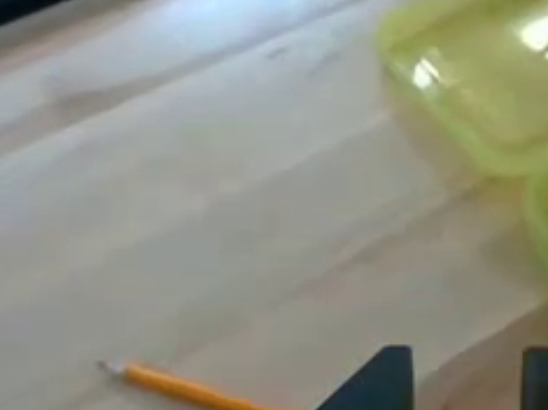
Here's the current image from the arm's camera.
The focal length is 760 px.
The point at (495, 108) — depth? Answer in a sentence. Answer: It's about 408 mm away.
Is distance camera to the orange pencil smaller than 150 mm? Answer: No.
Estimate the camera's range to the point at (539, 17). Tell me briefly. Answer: Looks like 440 mm.
